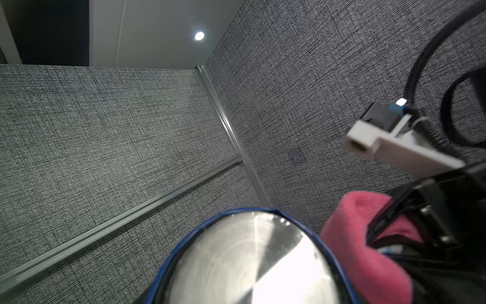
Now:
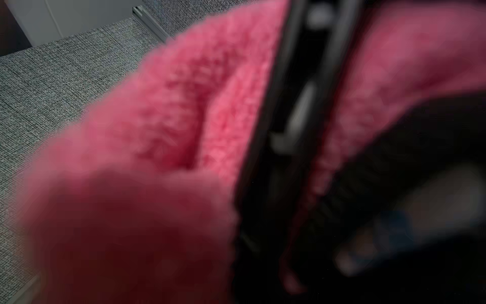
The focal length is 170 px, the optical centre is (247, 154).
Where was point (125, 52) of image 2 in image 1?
[178, 93]
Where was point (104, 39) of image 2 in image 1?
[166, 79]
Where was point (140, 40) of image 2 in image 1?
[192, 88]
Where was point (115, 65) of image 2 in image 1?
[166, 100]
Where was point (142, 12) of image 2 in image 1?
[201, 70]
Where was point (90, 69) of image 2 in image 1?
[148, 97]
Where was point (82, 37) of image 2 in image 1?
[152, 73]
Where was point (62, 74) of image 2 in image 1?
[126, 94]
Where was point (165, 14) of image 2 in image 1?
[219, 79]
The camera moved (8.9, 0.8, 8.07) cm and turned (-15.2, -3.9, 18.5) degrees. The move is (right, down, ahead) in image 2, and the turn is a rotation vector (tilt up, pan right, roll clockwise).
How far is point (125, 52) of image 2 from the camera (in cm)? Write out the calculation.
Same point in image 1: (178, 93)
Lens distortion: small, but non-square pixels can throw off triangulation
Depth by eye ≈ 62.5 cm
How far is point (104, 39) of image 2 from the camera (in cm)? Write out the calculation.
Same point in image 1: (166, 79)
Lens distortion: small, but non-square pixels can throw off triangulation
Depth by eye ≈ 60.2 cm
